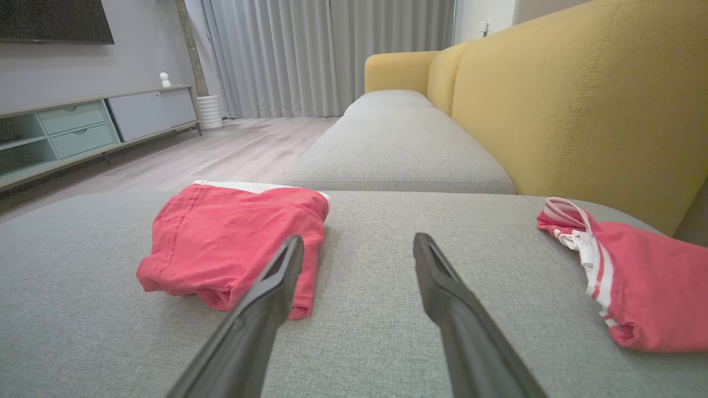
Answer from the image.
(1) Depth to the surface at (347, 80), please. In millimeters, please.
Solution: 3449 mm
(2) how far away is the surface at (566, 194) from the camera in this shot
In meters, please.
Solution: 0.536 m
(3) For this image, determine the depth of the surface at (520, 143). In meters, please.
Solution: 0.641 m
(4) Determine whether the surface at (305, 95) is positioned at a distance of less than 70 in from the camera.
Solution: no
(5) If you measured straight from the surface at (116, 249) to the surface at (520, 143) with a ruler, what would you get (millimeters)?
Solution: 784 mm
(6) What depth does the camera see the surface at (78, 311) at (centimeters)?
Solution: 23.7 cm
